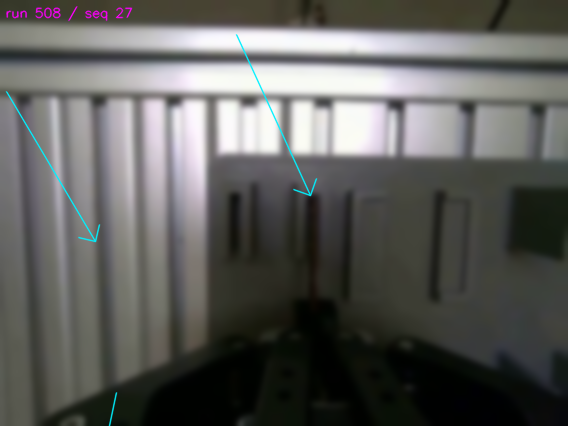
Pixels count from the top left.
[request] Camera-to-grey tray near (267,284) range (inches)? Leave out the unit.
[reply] 7.3
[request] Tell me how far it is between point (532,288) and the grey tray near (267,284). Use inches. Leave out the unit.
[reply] 5.7
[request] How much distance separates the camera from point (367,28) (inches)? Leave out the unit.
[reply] 7.2
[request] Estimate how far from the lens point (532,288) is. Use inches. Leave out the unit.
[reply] 7.5
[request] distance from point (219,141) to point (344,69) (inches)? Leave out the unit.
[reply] 3.0
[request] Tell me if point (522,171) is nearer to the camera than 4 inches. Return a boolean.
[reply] false
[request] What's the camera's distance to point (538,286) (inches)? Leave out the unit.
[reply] 7.5
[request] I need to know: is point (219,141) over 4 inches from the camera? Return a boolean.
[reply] true
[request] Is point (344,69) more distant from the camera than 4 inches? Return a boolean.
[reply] true
